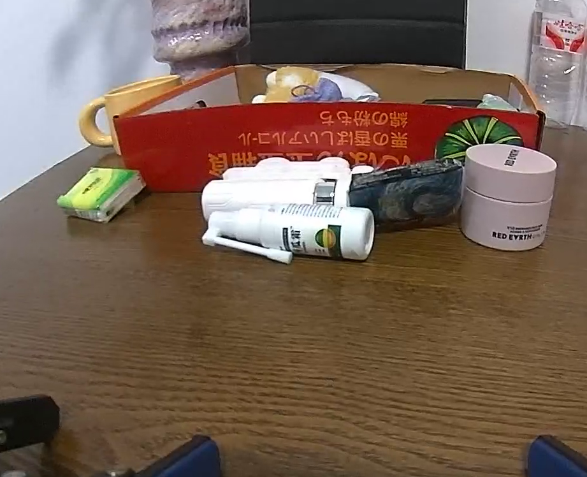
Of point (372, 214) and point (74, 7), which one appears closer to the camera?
point (372, 214)

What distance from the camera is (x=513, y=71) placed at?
560 millimetres

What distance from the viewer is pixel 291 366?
18.8cm

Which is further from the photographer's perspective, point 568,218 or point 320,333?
point 568,218

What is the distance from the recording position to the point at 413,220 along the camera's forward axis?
0.274 m

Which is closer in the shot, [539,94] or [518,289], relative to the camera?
[518,289]

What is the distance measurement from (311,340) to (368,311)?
0.105ft

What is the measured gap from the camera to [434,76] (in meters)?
0.477

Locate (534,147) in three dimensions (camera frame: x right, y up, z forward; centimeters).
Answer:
(15.1, 6.4, 27.5)

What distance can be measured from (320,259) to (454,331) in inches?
3.57

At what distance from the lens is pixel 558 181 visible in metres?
0.354

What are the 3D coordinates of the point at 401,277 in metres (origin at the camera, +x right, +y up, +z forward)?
(0.056, -0.019, 0.239)

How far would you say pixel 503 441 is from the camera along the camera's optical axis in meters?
0.140

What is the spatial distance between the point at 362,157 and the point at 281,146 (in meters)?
0.058

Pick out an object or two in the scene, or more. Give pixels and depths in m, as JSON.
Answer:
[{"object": "white spray bottle", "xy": [306, 233], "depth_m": 0.251}, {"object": "pink jar", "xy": [508, 196], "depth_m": 0.239}, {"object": "red cardboard box", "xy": [312, 142], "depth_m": 0.325}, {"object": "green tissue pack", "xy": [102, 194], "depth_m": 0.351}, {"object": "dark patterned case", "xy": [408, 193], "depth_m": 0.260}]

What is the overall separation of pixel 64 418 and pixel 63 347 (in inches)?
2.03

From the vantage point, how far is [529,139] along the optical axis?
10.75 inches

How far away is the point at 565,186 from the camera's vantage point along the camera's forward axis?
0.342 meters
